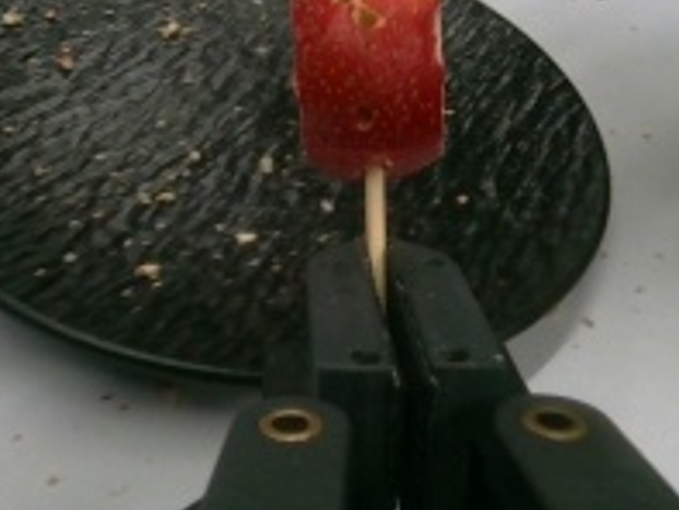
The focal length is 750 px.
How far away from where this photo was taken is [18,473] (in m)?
0.150

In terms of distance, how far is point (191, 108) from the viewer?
22.9 centimetres

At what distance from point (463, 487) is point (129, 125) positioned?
0.169m

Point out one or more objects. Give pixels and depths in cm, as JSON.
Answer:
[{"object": "skewer", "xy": [377, 215], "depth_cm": 9.9}]

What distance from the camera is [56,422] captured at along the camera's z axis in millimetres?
159

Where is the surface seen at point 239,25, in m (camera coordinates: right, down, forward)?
(-0.036, -0.081, 0.264)

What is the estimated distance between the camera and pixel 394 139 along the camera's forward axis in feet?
0.316

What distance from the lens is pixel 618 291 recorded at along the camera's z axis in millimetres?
222

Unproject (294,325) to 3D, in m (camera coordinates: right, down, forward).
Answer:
(-0.010, 0.016, 0.170)

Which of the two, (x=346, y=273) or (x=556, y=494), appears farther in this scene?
(x=346, y=273)

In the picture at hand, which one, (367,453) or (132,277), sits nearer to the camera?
(367,453)

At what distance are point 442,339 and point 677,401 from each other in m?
0.141

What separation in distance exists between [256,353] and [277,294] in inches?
1.01

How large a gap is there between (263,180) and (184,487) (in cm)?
9.1

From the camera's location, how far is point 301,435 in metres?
0.070

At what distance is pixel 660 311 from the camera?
0.219 metres

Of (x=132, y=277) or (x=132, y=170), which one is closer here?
(x=132, y=277)

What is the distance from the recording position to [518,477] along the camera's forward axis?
66 mm
